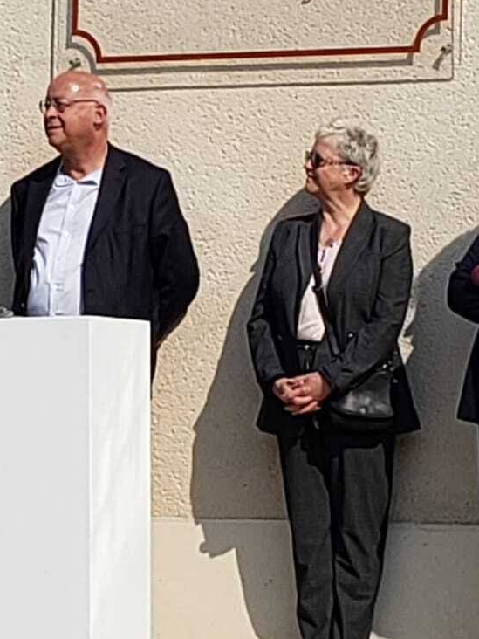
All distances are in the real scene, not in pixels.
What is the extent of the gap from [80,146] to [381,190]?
974 mm

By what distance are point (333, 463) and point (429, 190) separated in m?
0.96

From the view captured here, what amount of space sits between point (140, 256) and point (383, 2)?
113 cm

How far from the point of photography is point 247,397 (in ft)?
27.9

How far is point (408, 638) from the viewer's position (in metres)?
8.19

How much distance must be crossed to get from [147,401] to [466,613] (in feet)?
4.28

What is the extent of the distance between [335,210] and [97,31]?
3.71 ft

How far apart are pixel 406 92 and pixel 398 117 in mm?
84

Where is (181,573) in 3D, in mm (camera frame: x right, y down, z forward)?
(-188, 817, 8438)

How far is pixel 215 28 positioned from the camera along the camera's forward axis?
28.1 ft

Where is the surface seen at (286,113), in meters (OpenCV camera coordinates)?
(0.15, -0.67, 8.52)

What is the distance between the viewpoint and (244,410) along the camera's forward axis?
8.49 meters

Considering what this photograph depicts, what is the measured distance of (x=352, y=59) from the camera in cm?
844

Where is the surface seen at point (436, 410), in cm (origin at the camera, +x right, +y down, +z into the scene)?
(62, 29, 829)

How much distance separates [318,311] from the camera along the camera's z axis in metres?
8.04

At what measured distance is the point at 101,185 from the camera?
830 centimetres

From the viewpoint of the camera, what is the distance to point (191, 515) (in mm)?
8486

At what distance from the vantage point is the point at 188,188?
28.2 ft
